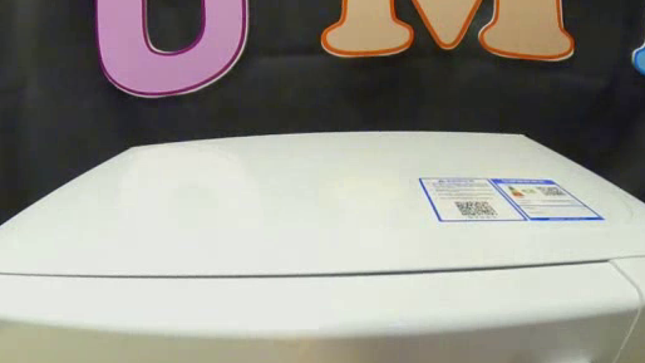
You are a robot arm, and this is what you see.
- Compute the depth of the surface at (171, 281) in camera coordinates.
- 12.5 cm
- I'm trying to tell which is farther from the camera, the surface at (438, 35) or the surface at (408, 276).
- the surface at (438, 35)
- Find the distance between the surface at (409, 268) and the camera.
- 12.7 cm
